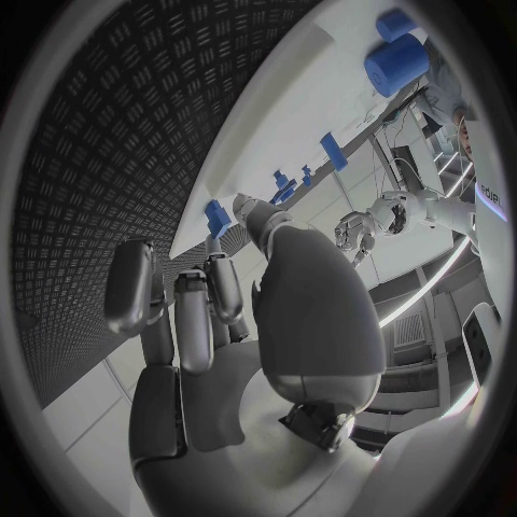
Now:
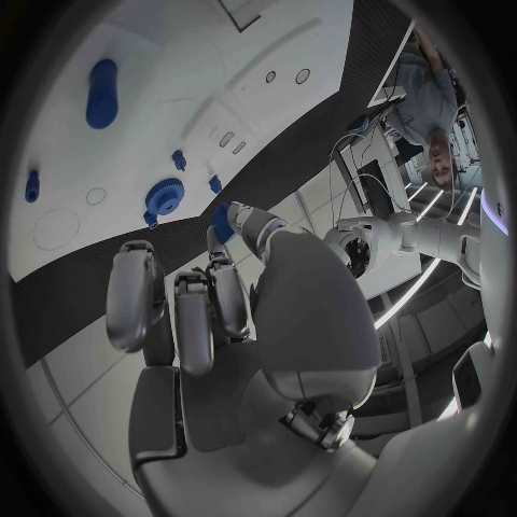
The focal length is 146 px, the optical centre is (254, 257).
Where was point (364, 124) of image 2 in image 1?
[397, 115]
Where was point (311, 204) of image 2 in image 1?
[349, 181]
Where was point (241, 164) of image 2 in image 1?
[320, 165]
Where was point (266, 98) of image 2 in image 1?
[351, 133]
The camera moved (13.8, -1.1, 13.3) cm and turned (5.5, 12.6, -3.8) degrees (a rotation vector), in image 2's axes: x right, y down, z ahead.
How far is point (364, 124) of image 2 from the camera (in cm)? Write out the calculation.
Same point in image 1: (397, 115)
Lens distortion: too large to triangulate
Estimated depth ~ 34.5 cm
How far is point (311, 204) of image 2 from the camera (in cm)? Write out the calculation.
Same point in image 1: (349, 181)
Lens distortion: too large to triangulate
Estimated depth ~ 133.1 cm
